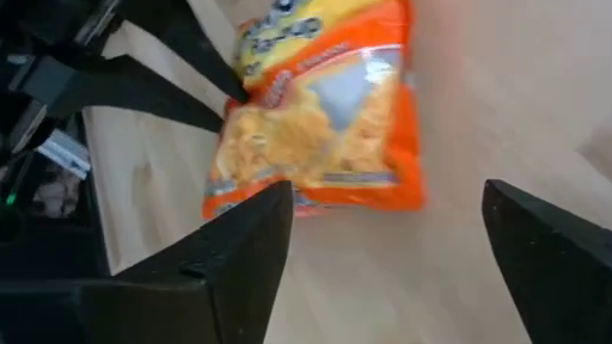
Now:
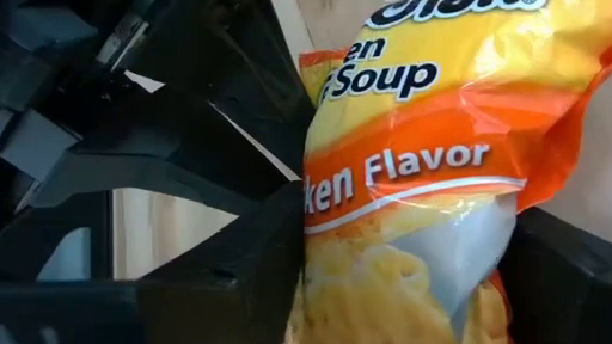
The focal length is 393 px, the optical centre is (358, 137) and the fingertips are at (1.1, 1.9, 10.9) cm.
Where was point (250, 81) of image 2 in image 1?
[183, 26]
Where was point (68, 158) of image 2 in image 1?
[73, 80]
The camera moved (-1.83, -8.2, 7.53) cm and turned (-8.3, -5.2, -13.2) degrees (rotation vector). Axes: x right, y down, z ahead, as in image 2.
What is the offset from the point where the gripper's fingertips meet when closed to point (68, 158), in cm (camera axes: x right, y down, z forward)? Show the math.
Match in image 1: (73, 80)
Lens distortion: small
Without the rotation = (73, 80) rotated by (8.3, 5.2, 13.2) degrees = (139, -34)
Parallax in y = -34 - 158 = -192 px
Pixels from centre = -34 - 137 = -171 px
Depth = (focal length * move down - pixels from centre * move ahead) / parallax = (393 * (-8.2) - (-171) * 7.53) / (-192) = (-3222.6 - (-1287.63)) / (-192) = -1934.97 / (-192) = 10.1 cm
Right of the camera: about -7.6 cm
Down from the camera: about 0.6 cm
Offset = (right, down, depth) - fingertips = (-7.6, 0.6, 10.1) - (1.1, 1.9, 10.9) = (-8.7, -1.3, -0.8) cm
Is that point where the fingertips would close? no
